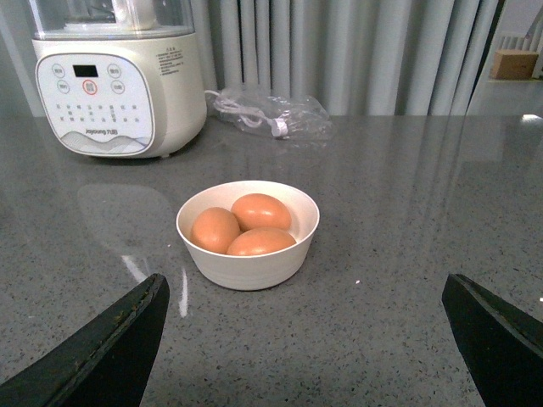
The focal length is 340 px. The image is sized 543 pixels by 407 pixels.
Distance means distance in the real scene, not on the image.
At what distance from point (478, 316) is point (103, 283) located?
0.910ft

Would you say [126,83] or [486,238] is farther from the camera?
[126,83]

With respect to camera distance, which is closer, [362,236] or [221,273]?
[221,273]

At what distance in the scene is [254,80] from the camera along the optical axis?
0.683m

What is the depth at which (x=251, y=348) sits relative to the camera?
226 millimetres

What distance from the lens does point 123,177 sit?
457 millimetres

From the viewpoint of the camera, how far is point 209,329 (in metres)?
0.240

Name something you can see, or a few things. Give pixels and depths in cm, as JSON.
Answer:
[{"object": "bowl", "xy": [249, 263], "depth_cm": 23.8}]

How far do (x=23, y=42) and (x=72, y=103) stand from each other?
1.132 ft

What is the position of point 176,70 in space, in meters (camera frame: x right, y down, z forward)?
(-0.128, -0.184, 0.450)

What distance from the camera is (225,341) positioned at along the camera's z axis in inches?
9.07

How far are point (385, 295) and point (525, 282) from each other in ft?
0.393

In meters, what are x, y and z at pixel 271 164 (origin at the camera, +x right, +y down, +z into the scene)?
(-0.001, -0.062, 0.488)

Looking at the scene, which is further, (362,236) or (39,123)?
(39,123)

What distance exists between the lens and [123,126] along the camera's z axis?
1.458 feet

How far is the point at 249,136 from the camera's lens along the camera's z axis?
23.35 inches

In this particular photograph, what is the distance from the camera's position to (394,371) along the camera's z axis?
20.9 centimetres

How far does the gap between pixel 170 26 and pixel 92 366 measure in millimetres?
494
